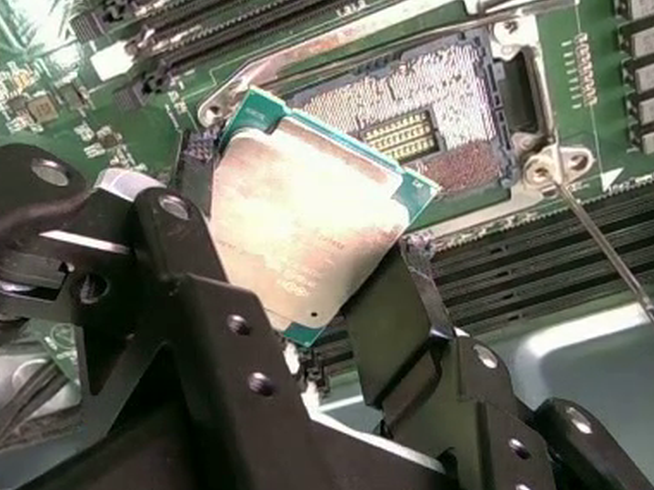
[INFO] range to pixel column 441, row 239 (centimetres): 22.5
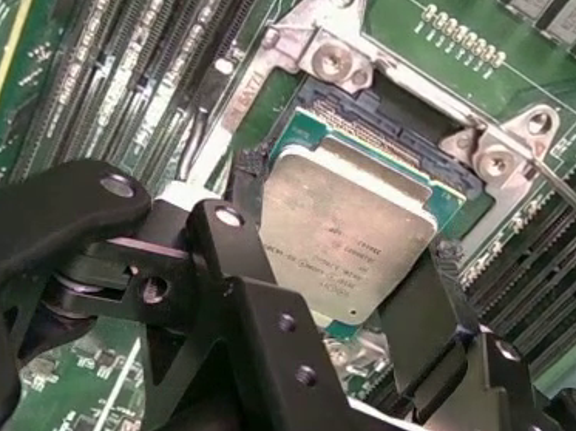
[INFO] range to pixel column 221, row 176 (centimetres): 15.5
